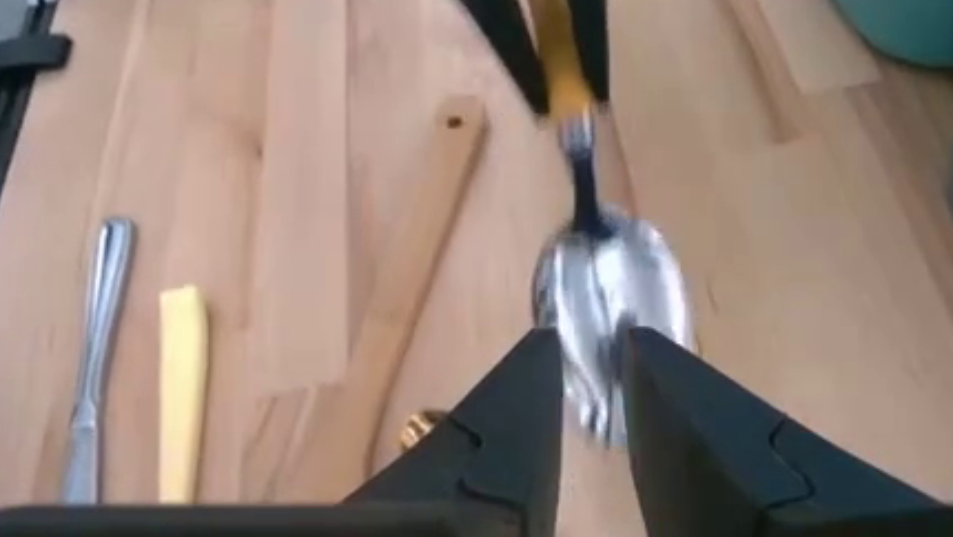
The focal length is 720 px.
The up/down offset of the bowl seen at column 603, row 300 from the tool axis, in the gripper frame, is 26 mm down.
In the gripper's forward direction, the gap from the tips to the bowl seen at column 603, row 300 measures 72 mm.
